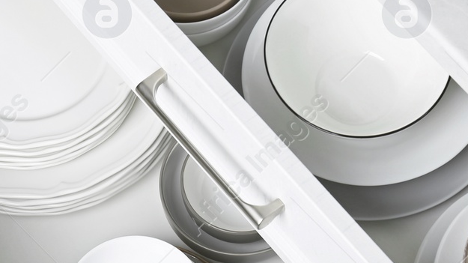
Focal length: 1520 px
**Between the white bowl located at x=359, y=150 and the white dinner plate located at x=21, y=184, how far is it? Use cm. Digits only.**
37

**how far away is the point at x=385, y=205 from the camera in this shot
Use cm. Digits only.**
129

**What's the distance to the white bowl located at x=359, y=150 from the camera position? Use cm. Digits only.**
131

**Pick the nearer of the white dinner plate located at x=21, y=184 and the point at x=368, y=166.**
point at x=368, y=166

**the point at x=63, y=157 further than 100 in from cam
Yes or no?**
no

